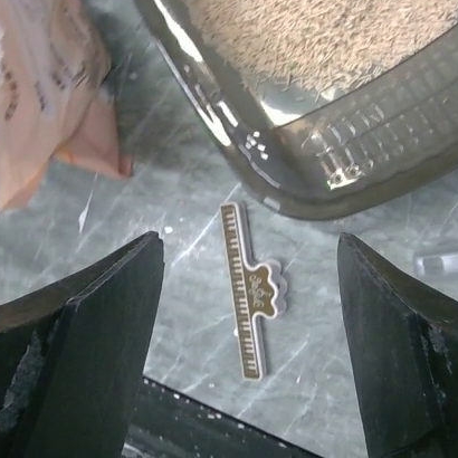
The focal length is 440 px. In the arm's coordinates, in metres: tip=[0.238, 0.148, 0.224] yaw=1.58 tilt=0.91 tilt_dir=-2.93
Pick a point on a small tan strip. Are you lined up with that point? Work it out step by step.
Small tan strip: at (248, 302)
Where the gripper would land if lowered straight down: (313, 219)
Offset right in the picture ≈ -0.062 m
Offset up in the picture ≈ -0.072 m
Picture right, in the arm's axes = (cos(yaw), sin(yaw)) = (cos(1.58), sin(1.58)) = (-0.009, 1.000)
Picture up, in the arm's axes = (-sin(yaw), cos(yaw)) = (-1.000, -0.009)
Move = offset right * picture right + offset up * picture up = -0.062 * (-0.009, 1.000) + (-0.072) * (-1.000, -0.009) = (0.073, -0.061) m
New position = tip + move = (0.238, 0.148) + (0.073, -0.061) = (0.311, 0.087) m
Length of the move = sqrt(0.073^2 + (-0.061)^2) = 0.095 m
Lined up (within 0.02 m)? 0.095 >= 0.02, so no
